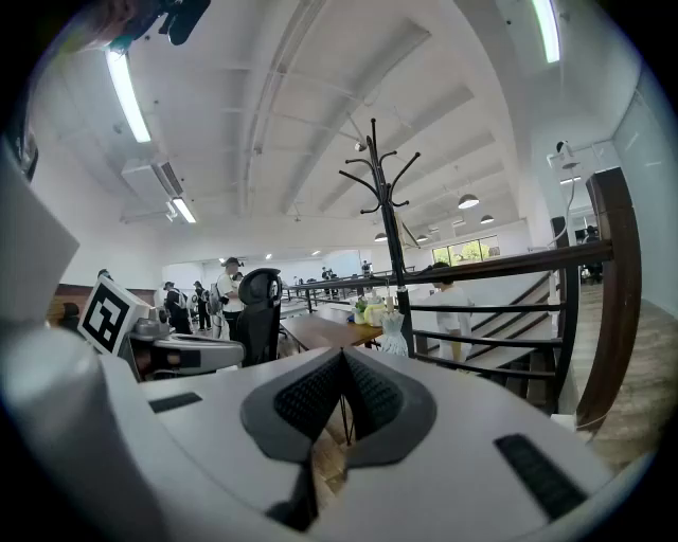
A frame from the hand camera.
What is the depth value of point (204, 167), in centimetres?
219.1

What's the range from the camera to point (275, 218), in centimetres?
454.7

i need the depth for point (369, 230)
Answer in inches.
213.8

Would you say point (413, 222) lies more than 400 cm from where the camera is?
Yep

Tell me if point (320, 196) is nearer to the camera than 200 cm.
Nope

